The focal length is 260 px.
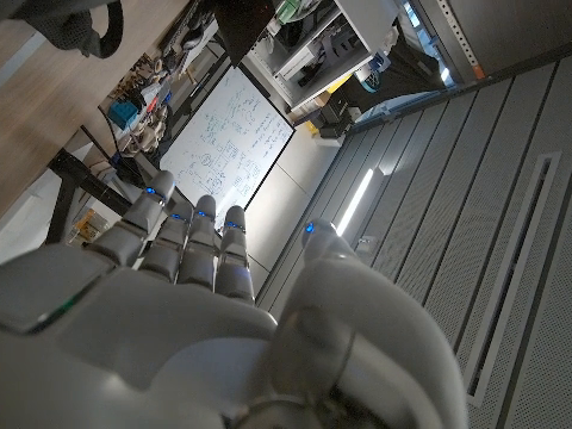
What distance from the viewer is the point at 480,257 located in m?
1.439

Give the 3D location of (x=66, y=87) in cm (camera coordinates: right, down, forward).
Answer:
(-30.7, -16.3, 34.3)

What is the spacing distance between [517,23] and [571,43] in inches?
11.44

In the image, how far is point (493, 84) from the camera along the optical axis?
2.030 meters

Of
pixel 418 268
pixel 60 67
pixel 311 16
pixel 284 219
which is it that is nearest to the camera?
pixel 60 67

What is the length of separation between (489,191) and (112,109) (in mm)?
1852

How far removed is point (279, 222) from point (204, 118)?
1.217 m

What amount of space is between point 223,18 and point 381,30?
4.582 feet

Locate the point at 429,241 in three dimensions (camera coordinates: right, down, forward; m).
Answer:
(0.849, 0.153, 1.691)

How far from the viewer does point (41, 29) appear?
0.194 meters

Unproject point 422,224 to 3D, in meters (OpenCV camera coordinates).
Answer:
(0.859, 0.064, 1.800)

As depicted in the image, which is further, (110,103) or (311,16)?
(311,16)

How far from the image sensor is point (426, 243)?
5.588 ft

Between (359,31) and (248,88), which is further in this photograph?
(248,88)

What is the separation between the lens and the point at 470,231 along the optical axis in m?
1.551

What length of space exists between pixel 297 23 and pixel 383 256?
1780 mm

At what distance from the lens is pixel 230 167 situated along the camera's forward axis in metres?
2.341

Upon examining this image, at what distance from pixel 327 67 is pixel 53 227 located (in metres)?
2.229

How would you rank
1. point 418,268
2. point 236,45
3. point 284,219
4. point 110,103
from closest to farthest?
1. point 110,103
2. point 236,45
3. point 418,268
4. point 284,219

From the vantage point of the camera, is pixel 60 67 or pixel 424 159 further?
pixel 424 159

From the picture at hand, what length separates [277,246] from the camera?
2856 millimetres

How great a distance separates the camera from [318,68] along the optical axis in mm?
2432

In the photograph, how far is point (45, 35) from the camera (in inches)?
7.95
